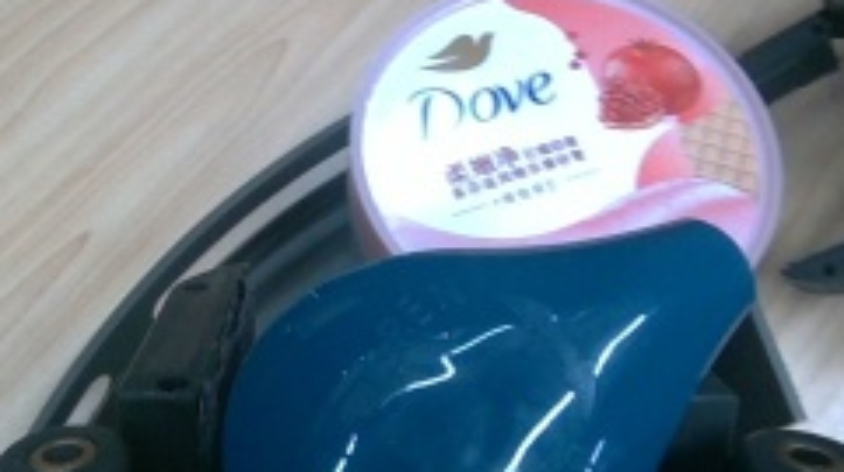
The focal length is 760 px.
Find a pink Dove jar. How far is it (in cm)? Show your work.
Pixel: (569, 124)
Endpoints: (356, 114), (772, 125)
Size in the image = sqrt((772 - 356)^2 + (125 - 114)^2) = 416 px
Real size: about 9.5 cm
Depth = focal length * real size / size in the image = 760 * 9.5 / 416 = 17.4 cm
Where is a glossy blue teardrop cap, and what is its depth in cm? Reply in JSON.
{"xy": [474, 424], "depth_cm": 7.3}
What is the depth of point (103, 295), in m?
0.238
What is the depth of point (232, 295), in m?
0.101
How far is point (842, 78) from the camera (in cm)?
26.5
